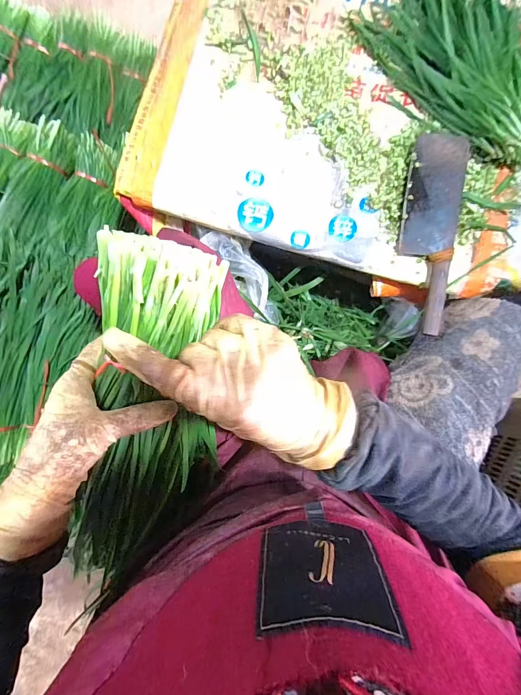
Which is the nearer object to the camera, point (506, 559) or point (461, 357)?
point (506, 559)

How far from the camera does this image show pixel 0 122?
0.72 metres

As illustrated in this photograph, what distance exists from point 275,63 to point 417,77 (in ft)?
0.73

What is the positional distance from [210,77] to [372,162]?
0.960 feet

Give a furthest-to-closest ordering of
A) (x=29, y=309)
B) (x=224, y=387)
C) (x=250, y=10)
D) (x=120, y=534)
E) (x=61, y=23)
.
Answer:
(x=61, y=23) > (x=29, y=309) > (x=250, y=10) > (x=120, y=534) > (x=224, y=387)

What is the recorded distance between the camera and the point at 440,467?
9.97 inches

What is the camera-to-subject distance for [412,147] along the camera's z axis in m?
0.48

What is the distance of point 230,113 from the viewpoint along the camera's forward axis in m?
0.51

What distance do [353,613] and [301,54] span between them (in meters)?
0.69

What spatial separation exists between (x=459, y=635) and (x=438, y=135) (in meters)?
0.58

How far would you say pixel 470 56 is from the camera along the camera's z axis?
0.46 meters

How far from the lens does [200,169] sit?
49.2 cm

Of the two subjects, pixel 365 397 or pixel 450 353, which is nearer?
pixel 365 397

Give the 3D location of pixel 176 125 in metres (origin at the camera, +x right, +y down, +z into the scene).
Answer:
(-0.130, -0.344, 0.495)

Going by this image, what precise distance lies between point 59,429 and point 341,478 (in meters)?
0.22

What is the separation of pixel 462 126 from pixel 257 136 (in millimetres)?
306

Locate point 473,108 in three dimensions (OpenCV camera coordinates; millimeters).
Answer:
(306, -344, 460)

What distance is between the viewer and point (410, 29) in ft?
1.64

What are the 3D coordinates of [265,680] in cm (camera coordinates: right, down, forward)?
(0.2, 12.5, 12.0)

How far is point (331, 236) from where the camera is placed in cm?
48.4

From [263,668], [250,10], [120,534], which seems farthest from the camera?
[250,10]

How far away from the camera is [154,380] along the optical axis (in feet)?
0.63

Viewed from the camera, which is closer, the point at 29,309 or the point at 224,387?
the point at 224,387
